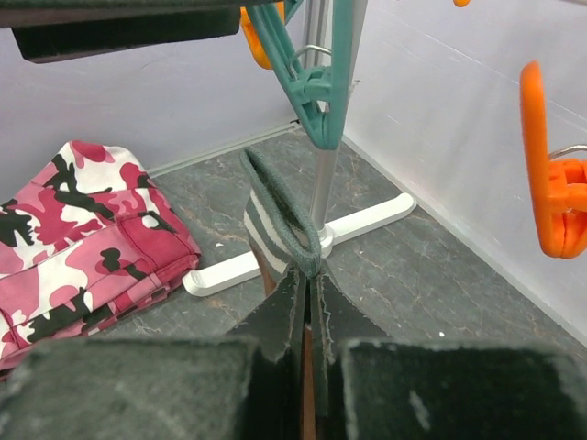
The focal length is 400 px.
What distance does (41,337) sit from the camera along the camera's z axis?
42.9 centimetres

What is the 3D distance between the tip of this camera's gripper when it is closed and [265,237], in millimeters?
26

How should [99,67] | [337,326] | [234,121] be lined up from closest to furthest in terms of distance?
[337,326], [99,67], [234,121]

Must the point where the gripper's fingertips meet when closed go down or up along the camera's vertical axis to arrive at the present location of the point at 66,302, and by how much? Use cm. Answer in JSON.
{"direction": "down", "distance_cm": 7.7}

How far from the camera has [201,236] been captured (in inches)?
23.03

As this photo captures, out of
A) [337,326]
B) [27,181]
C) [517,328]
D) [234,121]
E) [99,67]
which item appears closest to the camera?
[337,326]

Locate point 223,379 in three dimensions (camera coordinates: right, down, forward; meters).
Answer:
(-0.006, 0.013, 0.032)

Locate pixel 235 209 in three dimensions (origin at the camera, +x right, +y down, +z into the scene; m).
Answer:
(-0.090, -0.017, 0.626)

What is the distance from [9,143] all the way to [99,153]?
116mm

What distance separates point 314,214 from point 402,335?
0.192m

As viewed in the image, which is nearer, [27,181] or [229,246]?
[229,246]

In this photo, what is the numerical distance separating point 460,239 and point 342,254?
19.6 centimetres

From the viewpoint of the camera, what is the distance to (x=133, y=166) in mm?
624

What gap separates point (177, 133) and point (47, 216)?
26.8 centimetres

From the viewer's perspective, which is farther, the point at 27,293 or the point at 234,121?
the point at 234,121

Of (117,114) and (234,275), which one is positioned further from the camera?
(117,114)

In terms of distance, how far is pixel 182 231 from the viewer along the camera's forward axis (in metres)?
0.559

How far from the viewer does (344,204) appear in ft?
2.128

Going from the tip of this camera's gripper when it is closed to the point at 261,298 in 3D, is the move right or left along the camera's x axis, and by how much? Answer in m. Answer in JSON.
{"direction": "left", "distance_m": 0.047}

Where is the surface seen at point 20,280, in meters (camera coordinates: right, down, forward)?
(-0.318, 0.070, 0.476)

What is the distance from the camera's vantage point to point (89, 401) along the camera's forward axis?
0.032 m

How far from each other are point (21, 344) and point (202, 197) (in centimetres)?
30.6

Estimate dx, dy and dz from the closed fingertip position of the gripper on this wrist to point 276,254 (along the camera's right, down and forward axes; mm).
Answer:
(-13, -4, 9)

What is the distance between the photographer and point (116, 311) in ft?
1.534

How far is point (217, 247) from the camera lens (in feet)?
1.879

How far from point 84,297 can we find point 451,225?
530 millimetres

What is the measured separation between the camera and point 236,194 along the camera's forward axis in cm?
64.8
